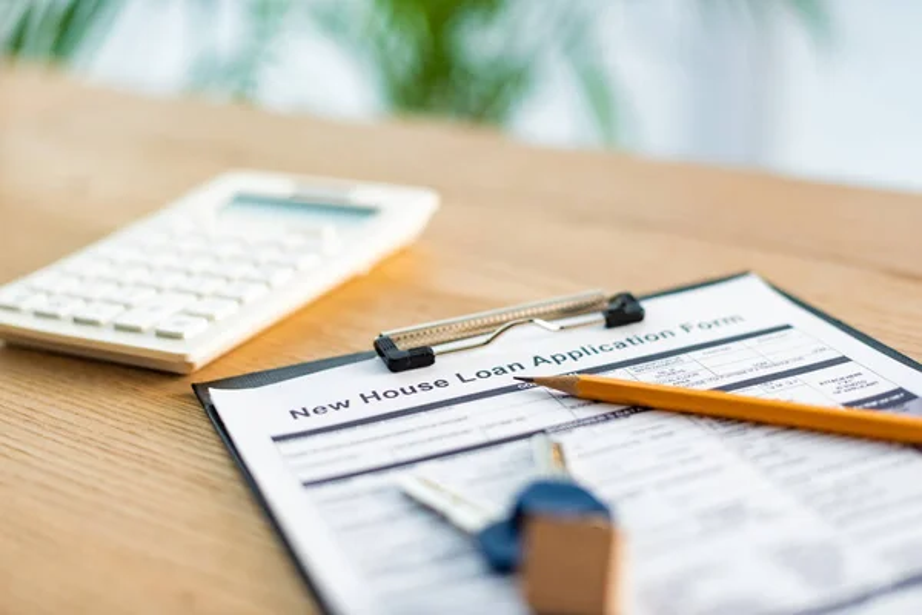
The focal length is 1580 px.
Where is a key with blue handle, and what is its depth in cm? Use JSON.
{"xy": [524, 506], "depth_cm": 38.4}
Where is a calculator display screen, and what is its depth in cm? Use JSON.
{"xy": [295, 211], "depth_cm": 62.2}
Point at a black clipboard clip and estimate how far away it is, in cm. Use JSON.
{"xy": [498, 325], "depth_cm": 53.3}
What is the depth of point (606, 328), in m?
0.536
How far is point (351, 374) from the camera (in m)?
0.509
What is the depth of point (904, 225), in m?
0.646
